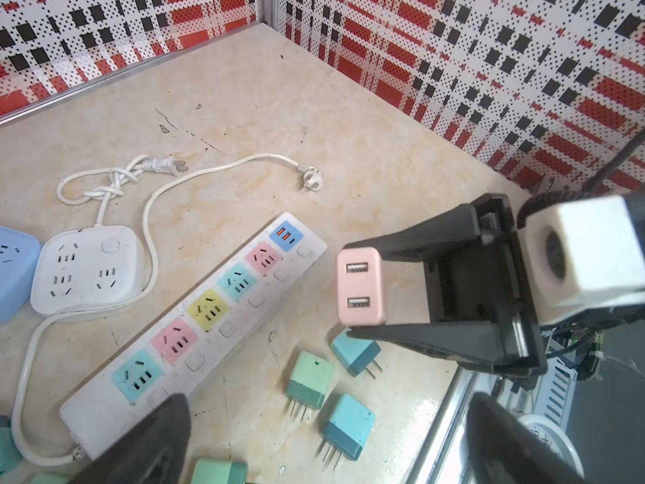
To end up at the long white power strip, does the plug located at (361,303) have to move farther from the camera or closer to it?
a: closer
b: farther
b
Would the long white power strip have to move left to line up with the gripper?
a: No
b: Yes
a
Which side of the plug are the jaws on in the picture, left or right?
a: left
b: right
a
